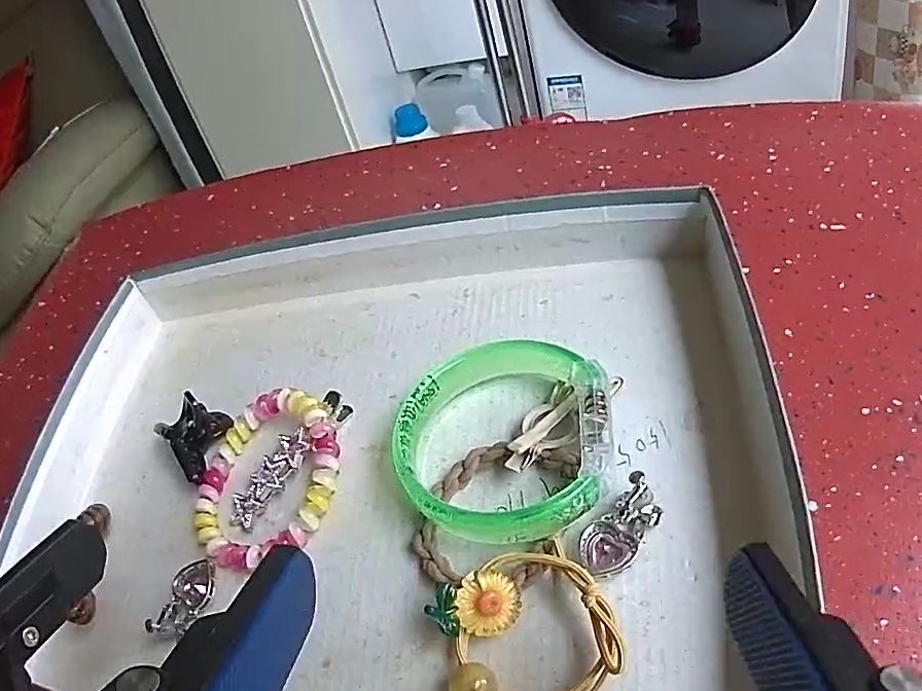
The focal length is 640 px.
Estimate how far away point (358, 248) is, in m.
0.272
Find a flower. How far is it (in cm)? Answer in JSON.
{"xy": [485, 603], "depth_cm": 16.9}
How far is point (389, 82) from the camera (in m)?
1.084
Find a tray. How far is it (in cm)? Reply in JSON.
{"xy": [634, 283], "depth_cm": 25.9}
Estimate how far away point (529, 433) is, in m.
0.204
